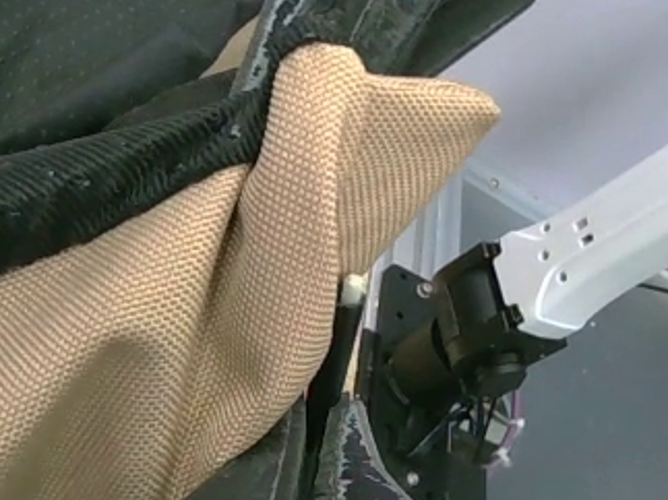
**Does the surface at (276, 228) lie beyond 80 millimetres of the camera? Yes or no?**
Yes

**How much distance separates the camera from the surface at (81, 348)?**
Approx. 99 millimetres

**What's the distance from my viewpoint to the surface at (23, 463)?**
Approx. 101 millimetres

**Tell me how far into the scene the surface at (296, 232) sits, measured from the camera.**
Approx. 101 millimetres

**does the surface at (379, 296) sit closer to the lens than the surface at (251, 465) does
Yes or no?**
No

